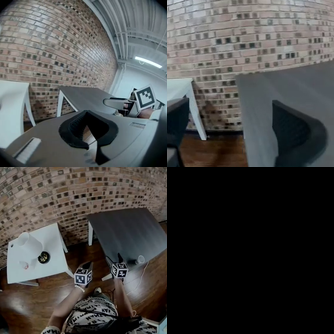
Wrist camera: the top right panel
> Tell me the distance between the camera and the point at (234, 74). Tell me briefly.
Approximately 0.750 meters.
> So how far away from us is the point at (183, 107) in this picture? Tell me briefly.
The point at (183, 107) sits about 0.066 meters away.
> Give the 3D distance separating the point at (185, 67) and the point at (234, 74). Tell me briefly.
About 0.431 meters, straight-line.
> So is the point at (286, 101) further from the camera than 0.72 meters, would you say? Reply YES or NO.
NO
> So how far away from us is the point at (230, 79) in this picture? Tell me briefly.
It's 0.760 meters away.
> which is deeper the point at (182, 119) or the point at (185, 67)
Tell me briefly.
It would be the point at (185, 67).
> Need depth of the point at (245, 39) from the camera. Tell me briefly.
The point at (245, 39) sits about 0.648 meters away.
